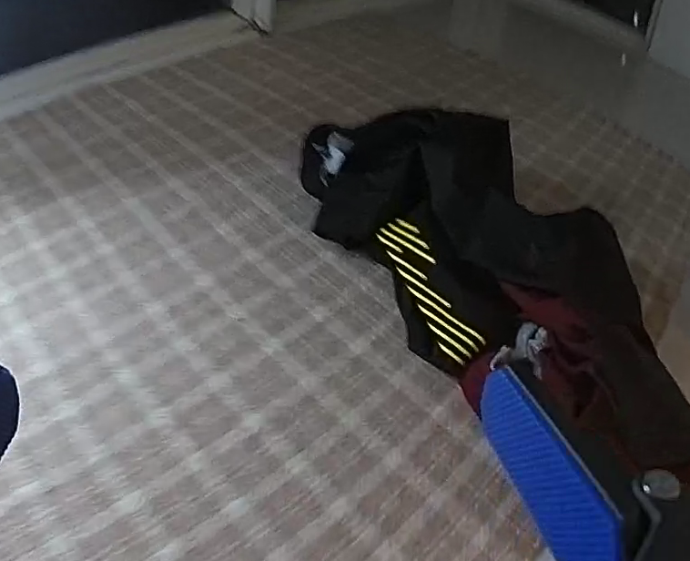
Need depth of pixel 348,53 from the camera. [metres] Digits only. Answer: 0.738
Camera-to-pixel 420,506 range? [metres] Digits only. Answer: 0.323
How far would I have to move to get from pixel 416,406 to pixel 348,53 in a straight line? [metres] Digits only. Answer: 0.544
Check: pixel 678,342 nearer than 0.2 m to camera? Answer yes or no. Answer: No
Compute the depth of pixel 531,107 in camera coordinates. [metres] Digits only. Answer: 0.696
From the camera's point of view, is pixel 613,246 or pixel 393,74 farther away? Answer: pixel 393,74
